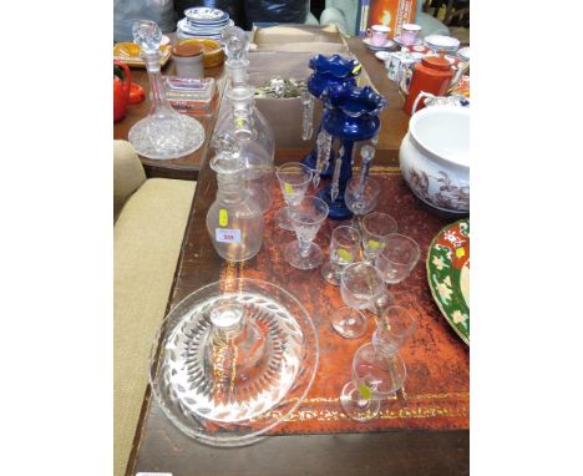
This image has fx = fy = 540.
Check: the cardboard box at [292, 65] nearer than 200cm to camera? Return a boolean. true
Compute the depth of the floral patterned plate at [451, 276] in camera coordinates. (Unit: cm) Maybe 87.3cm.
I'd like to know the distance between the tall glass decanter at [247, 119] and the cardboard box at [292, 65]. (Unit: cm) About 35.5cm apart.
